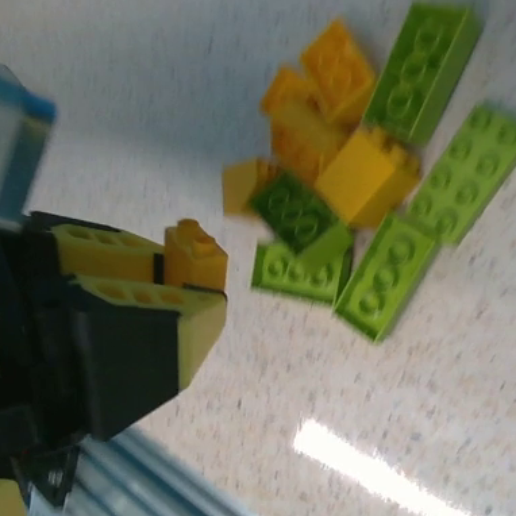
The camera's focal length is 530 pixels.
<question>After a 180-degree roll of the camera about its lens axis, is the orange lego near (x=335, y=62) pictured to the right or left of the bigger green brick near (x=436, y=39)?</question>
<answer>right</answer>
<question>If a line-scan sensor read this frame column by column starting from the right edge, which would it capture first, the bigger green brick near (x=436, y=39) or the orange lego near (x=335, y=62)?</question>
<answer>the bigger green brick</answer>
